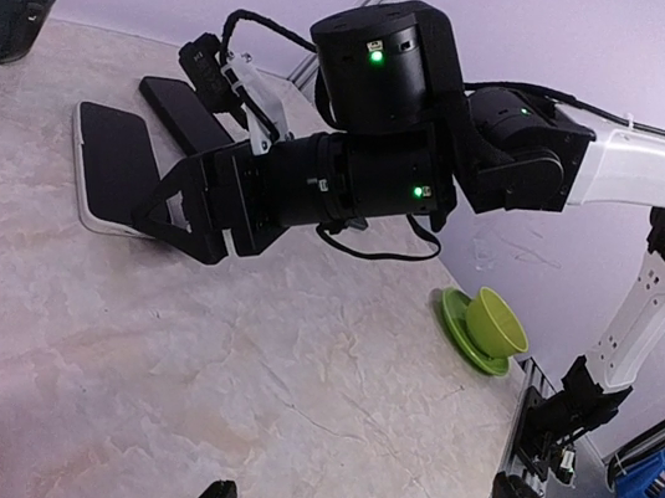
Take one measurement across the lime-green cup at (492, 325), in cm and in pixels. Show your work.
True size ≈ 9.5 cm
Opposite edges: (474, 298), (512, 355)
Apparent size = sqrt((512 - 474)^2 + (355 - 298)^2) = 69 px
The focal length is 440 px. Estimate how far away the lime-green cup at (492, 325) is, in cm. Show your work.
Distance = focal length * true size / apparent size = 440 * 9.5 / 69 = 60.6 cm
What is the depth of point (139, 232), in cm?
29.3
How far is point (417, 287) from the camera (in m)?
0.601
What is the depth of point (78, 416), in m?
0.187
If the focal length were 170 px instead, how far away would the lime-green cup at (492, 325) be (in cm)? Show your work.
Distance = focal length * true size / apparent size = 170 * 9.5 / 69 = 23.4 cm
